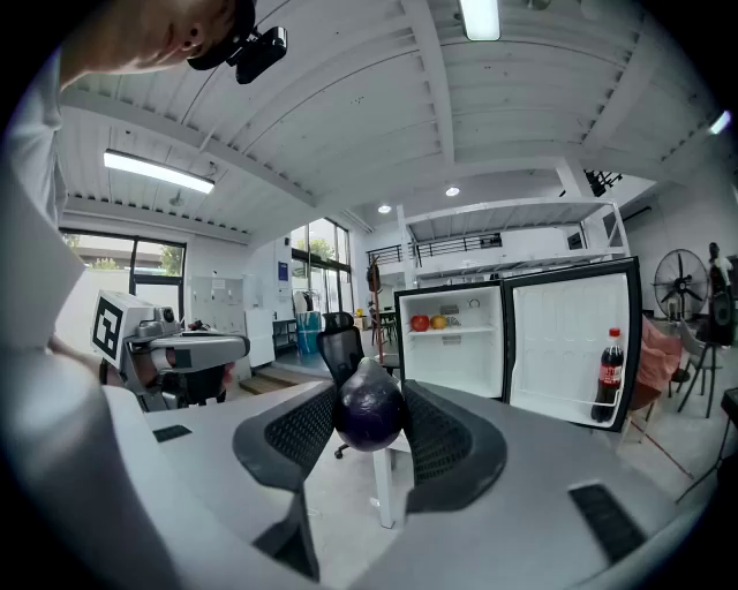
Question: Tell me how far into the scene point (482, 216) sits, measured from the camera. Answer in m. A rough figure will do. Tell me briefly.
Answer: 1.2 m.

Question: what is distance of the eggplant seen at (370, 407) to the camera
Answer in m. A rough figure will do. Tell me briefly.
Answer: About 0.1 m.

Question: Give me the range from the camera to point (359, 288). Answer in m. A rough figure will do. Tell me briefly.
Answer: Around 6.2 m.

Question: Compare the depth of point (234, 342) and point (236, 308). Which is farther? Answer in a sentence.
Answer: Point (236, 308) sits farther back.

Question: Depth-wise, point (299, 280) or point (271, 400): which comes first? Answer in a sentence.
Answer: The closer one is point (271, 400).

